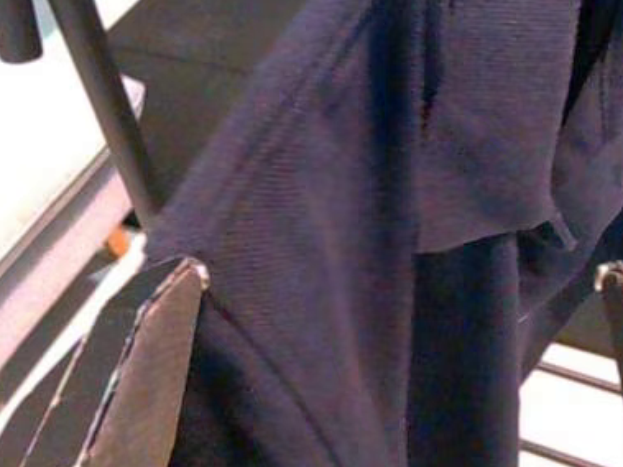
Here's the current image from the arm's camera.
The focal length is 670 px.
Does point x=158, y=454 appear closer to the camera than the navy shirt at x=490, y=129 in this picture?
yep

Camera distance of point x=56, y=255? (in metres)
about 0.878 m

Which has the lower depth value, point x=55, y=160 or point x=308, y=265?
point x=308, y=265

